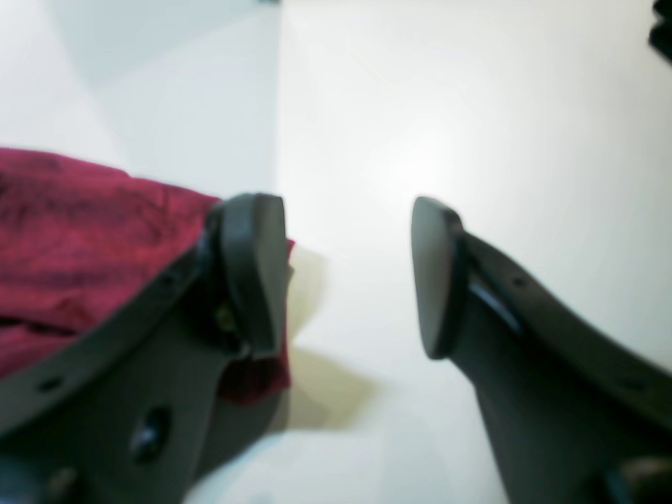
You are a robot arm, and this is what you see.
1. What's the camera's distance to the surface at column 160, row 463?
7.2 cm
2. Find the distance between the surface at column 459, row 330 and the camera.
9.0 cm
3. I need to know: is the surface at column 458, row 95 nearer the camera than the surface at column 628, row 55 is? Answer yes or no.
yes
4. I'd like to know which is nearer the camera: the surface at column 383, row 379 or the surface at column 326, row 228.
the surface at column 383, row 379
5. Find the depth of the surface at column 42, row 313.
18.1 cm
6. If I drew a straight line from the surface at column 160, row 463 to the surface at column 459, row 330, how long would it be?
6.8 cm
